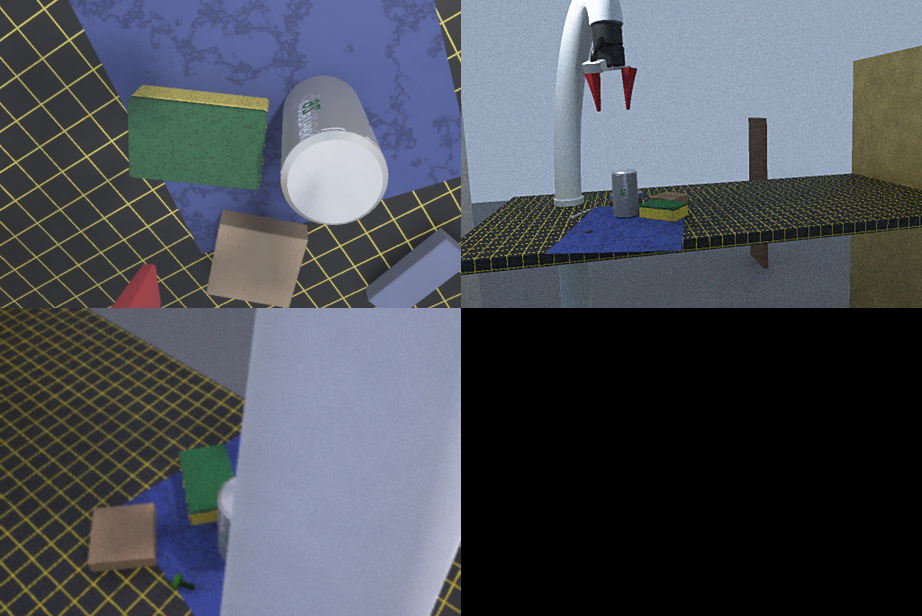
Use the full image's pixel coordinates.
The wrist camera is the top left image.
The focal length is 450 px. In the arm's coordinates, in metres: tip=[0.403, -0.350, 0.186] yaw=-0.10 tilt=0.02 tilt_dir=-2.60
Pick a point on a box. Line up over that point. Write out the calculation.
Box: pixel (256, 259)
Spot straight below the gripper: (301, 36)
Error right in the picture ≈ -0.040 m
Error up in the picture ≈ -0.200 m
Picture right, in the arm's axes = (cos(yaw), sin(yaw)) = (cos(-0.10), sin(-0.10)) = (0.995, -0.100)
Picture up, in the arm's axes = (-sin(yaw), cos(yaw)) = (0.100, 0.995)
Move = error right · picture right + error up · picture up = -0.040 · (0.995, -0.100) + (-0.200) · (0.100, 0.995) = (-0.060, -0.195) m
Target = tip + move = (0.403, -0.350) + (-0.060, -0.195) = (0.343, -0.545) m
Distance to move = √((-0.060)² + (-0.195)²) = 0.204 m
Lined up before the move (within 0.02 m)? 0.204 ≥ 0.02, so no
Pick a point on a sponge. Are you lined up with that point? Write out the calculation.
Sponge: pixel (196, 136)
Spot straight below the gripper: (301, 36)
Error right in the picture ≈ -0.084 m
Error up in the picture ≈ -0.073 m
Picture right, in the arm's axes = (cos(yaw), sin(yaw)) = (cos(-0.10), sin(-0.10)) = (0.995, -0.100)
Picture up, in the arm's axes = (-sin(yaw), cos(yaw)) = (0.100, 0.995)
Move = error right · picture right + error up · picture up = -0.084 · (0.995, -0.100) + (-0.073) · (0.100, 0.995) = (-0.091, -0.064) m
Target = tip + move = (0.403, -0.350) + (-0.091, -0.064) = (0.312, -0.414) m
Distance to move = √((-0.091)² + (-0.064)²) = 0.111 m
Lined up (within 0.02 m)? 0.111 ≥ 0.02, so no
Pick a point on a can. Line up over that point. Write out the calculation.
Can: pixel (330, 154)
Spot straight below the gripper: (301, 36)
Error right in the picture ≈ 0.014 m
Error up in the picture ≈ -0.045 m
Picture right, in the arm's axes = (cos(yaw), sin(yaw)) = (cos(-0.10), sin(-0.10)) = (0.995, -0.100)
Picture up, in the arm's axes = (-sin(yaw), cos(yaw)) = (0.100, 0.995)
Move = error right · picture right + error up · picture up = 0.014 · (0.995, -0.100) + (-0.045) · (0.100, 0.995) = (0.009, -0.046) m
Target = tip + move = (0.403, -0.350) + (0.009, -0.046) = (0.412, -0.396) m
Distance to move = √(0.009² + (-0.046)²) = 0.047 m
Lined up before the move (within 0.02 m)? 0.047 ≥ 0.02, so no
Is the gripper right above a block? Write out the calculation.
Block: pixel (418, 274)
Spot straight below the gripper: (301, 36)
Error right in the picture ≈ 0.112 m
Error up in the picture ≈ -0.223 m
Picture right, in the arm's axes = (cos(yaw), sin(yaw)) = (cos(-0.10), sin(-0.10)) = (0.995, -0.100)
Picture up, in the arm's axes = (-sin(yaw), cos(yaw)) = (0.100, 0.995)
Move = error right · picture right + error up · picture up = 0.112 · (0.995, -0.100) + (-0.223) · (0.100, 0.995) = (0.089, -0.233) m
Target = tip + move = (0.403, -0.350) + (0.089, -0.233) = (0.492, -0.583) m
Distance to move = √(0.089² + (-0.233)²) = 0.249 m
Lined up (within 0.02 m)? 0.249 ≥ 0.02, so no
